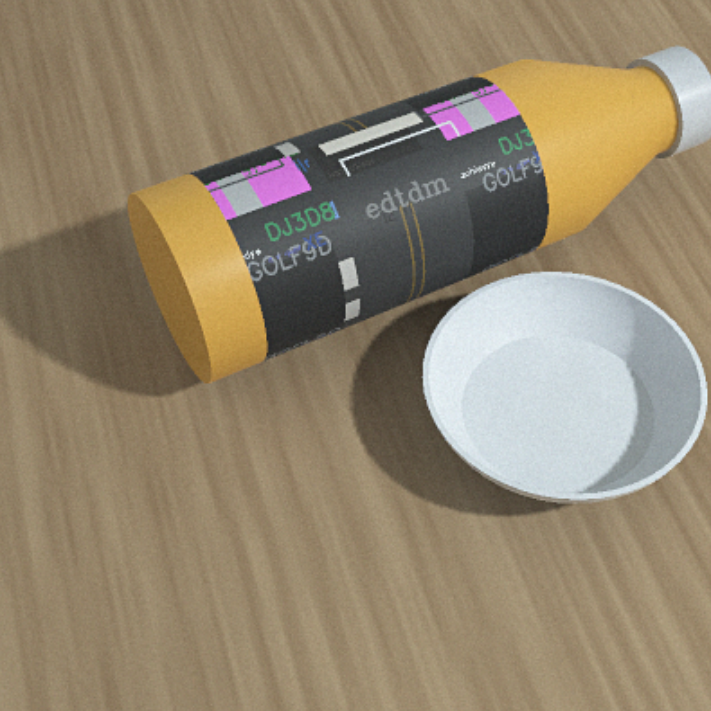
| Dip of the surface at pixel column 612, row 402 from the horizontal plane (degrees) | 0 |
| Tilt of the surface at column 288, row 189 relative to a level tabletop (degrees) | 12 |
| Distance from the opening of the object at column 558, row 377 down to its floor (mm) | 14 |
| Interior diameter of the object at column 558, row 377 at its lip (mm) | 69 |
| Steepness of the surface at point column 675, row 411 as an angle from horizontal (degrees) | 53 |
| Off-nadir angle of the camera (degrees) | 38 |
